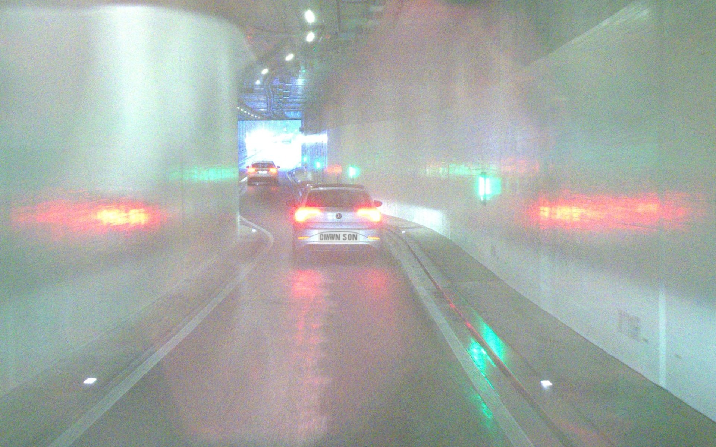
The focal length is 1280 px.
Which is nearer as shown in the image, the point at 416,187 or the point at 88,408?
the point at 88,408

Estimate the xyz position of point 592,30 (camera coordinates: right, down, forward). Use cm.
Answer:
(235, -186, 1267)

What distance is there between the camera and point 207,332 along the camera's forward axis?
1378 centimetres

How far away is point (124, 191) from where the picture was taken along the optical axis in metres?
13.7

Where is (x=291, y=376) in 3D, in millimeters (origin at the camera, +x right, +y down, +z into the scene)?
(-538, 1310, 10719)

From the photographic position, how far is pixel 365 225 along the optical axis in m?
23.1

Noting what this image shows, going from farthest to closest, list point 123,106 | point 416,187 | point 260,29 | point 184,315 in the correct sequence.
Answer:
point 416,187 > point 260,29 > point 184,315 > point 123,106

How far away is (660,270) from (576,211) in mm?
3993

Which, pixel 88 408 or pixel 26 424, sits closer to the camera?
pixel 26 424

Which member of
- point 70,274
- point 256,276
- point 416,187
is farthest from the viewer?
point 416,187

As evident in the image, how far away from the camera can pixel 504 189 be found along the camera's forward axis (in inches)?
796

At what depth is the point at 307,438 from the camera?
320 inches

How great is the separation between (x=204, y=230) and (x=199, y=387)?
34.7ft

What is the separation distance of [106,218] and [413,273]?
35.2 feet

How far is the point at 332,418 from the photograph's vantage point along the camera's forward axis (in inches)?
347

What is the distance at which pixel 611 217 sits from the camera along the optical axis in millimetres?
11927

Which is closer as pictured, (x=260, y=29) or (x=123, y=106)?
(x=123, y=106)

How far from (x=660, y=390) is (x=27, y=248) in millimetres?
4936

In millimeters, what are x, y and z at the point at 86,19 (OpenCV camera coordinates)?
(-2528, -1870, 12017)

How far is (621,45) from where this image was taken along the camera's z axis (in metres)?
11.5

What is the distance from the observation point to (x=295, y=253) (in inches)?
917

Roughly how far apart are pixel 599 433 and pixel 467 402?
1.54 m

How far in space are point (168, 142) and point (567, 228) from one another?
18.7 feet
